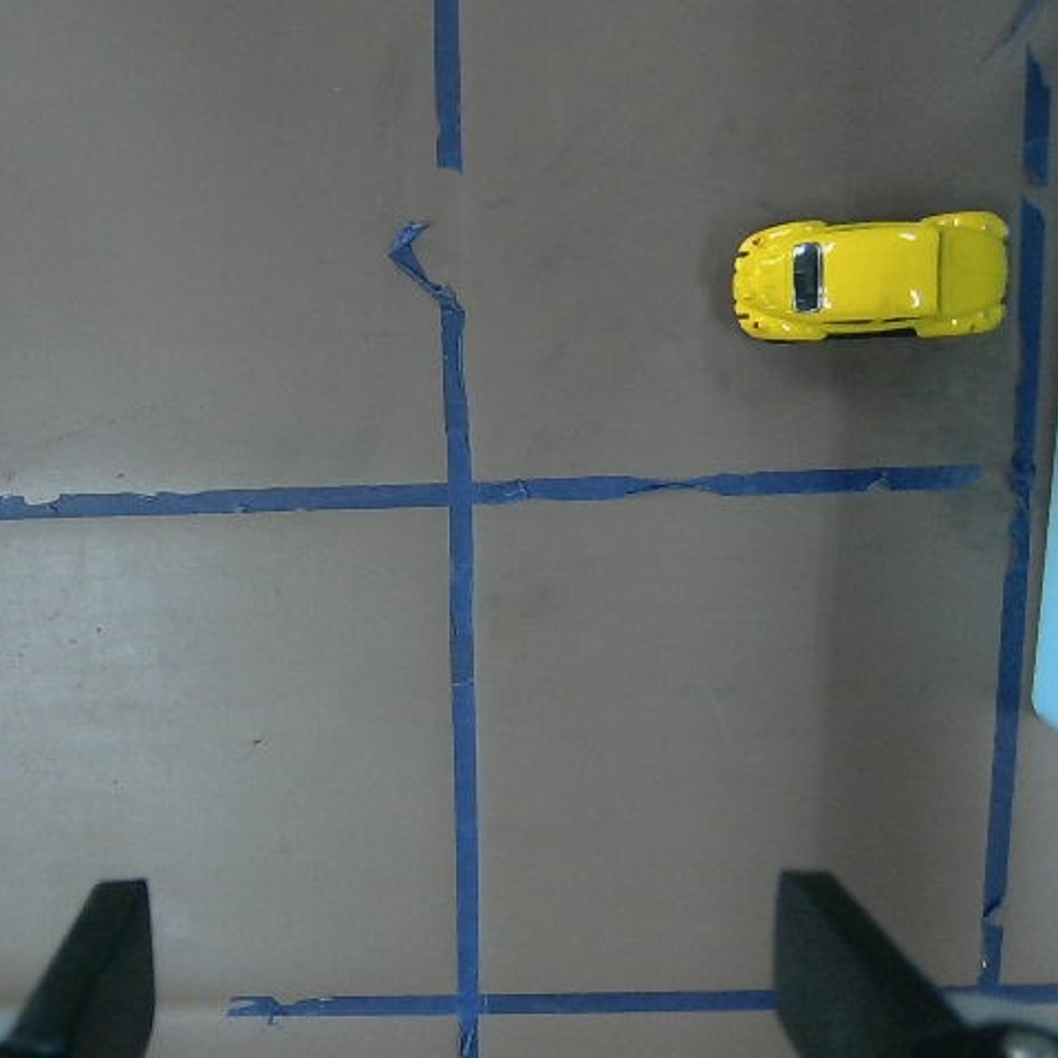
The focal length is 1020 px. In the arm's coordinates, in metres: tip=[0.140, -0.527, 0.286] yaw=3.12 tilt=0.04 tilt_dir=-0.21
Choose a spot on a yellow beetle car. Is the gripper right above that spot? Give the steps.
Yellow beetle car: pixel (814, 281)
Spot straight below the gripper: (439, 604)
Offset right in the picture ≈ 0.146 m
Offset up in the picture ≈ 0.131 m
Picture right, in the arm's axes = (cos(yaw), sin(yaw)) = (cos(3.12), sin(3.12)) = (-1.000, 0.022)
Picture up, in the arm's axes = (-sin(yaw), cos(yaw)) = (-0.022, -1.000)
Move = offset right × picture right + offset up × picture up = 0.146 × (-1.000, 0.022) + 0.131 × (-0.022, -1.000) = (-0.149, -0.128) m
Goal = tip + move = (0.140, -0.527) + (-0.149, -0.128) = (-0.009, -0.655) m
Distance to move = √((-0.149)² + (-0.128)²) = 0.196 m
Lined up (within 0.02 m)? 0.196 ≥ 0.02, so no
